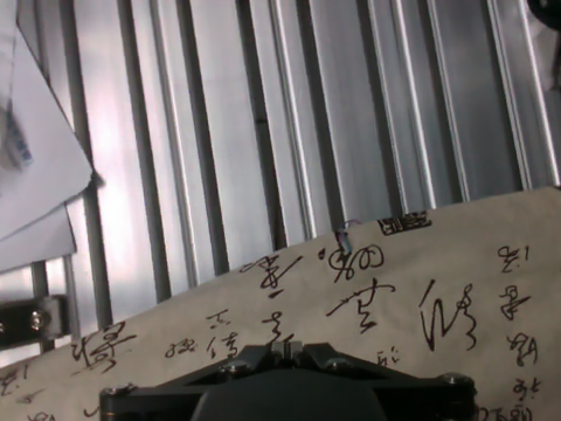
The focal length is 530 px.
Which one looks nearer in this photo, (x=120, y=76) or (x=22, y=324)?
(x=22, y=324)

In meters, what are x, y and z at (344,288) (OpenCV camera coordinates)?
(0.040, 0.049, 0.333)

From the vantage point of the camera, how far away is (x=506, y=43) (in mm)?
342

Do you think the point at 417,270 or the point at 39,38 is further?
the point at 39,38

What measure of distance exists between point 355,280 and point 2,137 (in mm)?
249

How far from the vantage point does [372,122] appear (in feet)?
1.13

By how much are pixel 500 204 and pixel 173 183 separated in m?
0.21

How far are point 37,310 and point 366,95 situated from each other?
25.3 cm

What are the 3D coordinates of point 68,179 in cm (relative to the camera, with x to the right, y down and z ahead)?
(-14.0, -2.1, 35.5)

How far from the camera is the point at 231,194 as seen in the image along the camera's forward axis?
34.9 centimetres

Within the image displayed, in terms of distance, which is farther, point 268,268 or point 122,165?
point 122,165

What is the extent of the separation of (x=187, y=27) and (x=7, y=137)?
0.462ft

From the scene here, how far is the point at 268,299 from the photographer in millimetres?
325

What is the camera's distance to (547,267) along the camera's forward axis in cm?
32.6

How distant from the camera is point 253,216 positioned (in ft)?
1.14

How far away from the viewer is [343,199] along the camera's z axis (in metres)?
0.34

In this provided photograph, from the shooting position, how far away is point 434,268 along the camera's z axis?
330 millimetres

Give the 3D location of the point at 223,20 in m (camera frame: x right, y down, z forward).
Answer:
(-0.038, -0.128, 0.357)

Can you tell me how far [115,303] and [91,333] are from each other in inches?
1.23

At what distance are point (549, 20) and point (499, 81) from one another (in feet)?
0.16

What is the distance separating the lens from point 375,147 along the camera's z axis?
34.4cm
